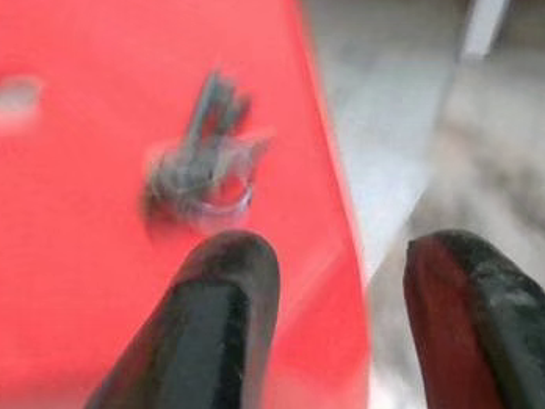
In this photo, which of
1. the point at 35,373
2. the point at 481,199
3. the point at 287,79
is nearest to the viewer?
the point at 35,373

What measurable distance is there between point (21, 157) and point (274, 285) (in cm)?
18.0

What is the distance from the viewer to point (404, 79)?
94.1 cm

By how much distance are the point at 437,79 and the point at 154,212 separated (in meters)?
0.788

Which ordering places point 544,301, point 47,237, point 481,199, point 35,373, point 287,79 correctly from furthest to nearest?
1. point 481,199
2. point 287,79
3. point 47,237
4. point 35,373
5. point 544,301

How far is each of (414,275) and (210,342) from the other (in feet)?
0.140

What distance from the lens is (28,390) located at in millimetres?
197

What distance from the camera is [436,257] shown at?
88mm

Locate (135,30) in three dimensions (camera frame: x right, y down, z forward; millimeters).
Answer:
(-61, -77, 294)

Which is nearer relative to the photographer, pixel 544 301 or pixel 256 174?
pixel 544 301

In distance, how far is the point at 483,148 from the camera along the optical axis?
86.4 centimetres

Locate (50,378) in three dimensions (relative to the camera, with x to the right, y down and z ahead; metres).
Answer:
(-0.069, 0.054, 0.198)

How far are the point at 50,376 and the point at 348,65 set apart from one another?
82.6 centimetres

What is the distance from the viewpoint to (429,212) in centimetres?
80.5

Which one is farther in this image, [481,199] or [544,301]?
[481,199]

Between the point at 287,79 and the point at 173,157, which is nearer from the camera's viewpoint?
the point at 173,157

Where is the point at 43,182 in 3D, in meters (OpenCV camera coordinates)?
(-0.085, -0.008, 0.239)

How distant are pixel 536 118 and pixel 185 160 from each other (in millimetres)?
781

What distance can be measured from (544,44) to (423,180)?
344 millimetres

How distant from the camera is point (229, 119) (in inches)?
10.05

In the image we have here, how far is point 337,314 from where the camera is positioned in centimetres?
21.5

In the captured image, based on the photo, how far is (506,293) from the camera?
70 millimetres

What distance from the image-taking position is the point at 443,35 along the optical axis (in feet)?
3.273
